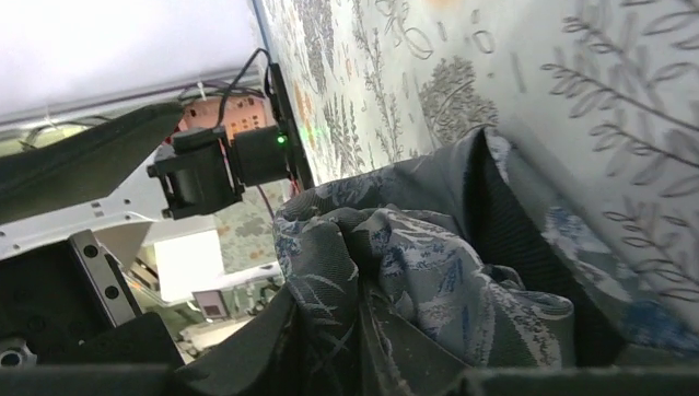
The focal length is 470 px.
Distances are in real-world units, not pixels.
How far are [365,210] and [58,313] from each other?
5.65 inches

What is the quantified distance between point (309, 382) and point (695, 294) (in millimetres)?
78

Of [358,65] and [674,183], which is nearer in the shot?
[674,183]

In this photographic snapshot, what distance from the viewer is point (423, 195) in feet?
0.46

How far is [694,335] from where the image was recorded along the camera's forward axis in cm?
7.2

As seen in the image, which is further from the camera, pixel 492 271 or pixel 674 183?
pixel 492 271

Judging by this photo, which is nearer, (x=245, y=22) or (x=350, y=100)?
(x=350, y=100)

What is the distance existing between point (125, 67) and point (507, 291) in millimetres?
808

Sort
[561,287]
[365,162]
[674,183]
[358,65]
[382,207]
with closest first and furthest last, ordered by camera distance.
1. [674,183]
2. [561,287]
3. [382,207]
4. [358,65]
5. [365,162]

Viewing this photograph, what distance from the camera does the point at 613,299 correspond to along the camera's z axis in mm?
83

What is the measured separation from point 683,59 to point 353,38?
16.9 cm

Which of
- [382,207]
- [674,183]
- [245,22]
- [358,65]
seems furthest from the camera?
[245,22]

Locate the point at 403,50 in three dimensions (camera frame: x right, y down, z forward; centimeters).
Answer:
(1.8, -5.0, 16.4)

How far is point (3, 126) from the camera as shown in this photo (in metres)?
0.77

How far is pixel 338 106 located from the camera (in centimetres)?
28.5

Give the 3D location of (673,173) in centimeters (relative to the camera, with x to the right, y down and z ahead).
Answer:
(4.7, -0.4, 7.0)

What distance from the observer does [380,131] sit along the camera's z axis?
0.21 metres

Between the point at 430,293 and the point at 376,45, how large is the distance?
4.55 inches

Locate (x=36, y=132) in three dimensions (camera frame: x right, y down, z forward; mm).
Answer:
(-527, -110, 780)

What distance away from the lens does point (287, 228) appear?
0.427 ft

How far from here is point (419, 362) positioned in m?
0.07

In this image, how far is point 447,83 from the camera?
0.14 m

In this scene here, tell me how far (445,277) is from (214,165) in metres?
0.42
